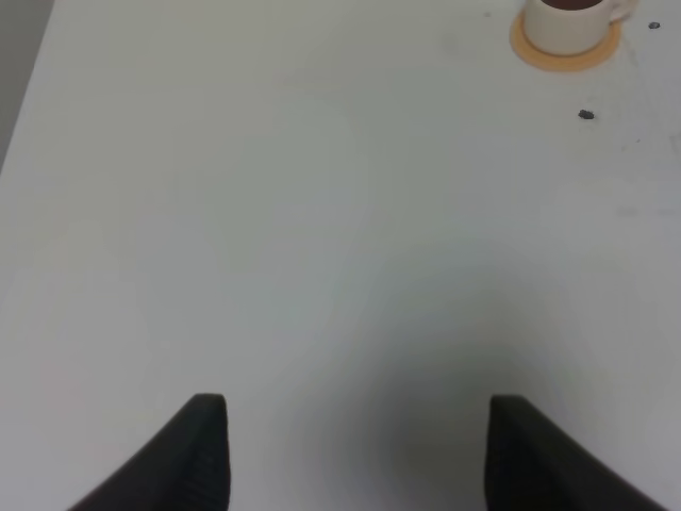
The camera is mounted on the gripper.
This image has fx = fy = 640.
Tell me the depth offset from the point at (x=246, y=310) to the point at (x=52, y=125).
about 0.102 metres
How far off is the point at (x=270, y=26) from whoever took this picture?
about 0.476 metres
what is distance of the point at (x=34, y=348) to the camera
about 0.382 metres
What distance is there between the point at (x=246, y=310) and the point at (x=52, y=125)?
about 0.223 metres
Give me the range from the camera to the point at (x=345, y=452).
about 0.321 metres
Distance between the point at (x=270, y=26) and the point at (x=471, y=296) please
about 0.261 metres
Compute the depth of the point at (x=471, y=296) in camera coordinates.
about 0.345 metres
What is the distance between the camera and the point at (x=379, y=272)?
about 0.363 metres
